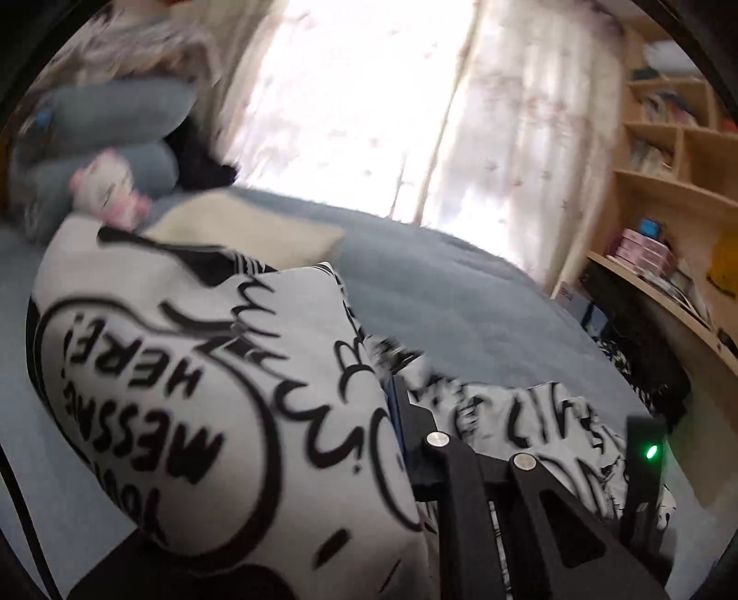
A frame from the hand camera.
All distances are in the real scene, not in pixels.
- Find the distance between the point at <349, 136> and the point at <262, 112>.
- 0.424 m.
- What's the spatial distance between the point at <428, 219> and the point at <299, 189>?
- 0.603 m.
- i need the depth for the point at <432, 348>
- 0.397 m.
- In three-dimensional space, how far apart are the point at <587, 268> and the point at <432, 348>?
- 1.107 m.
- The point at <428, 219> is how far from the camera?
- 1.244 m.
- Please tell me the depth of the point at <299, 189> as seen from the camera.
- 1.165 m.
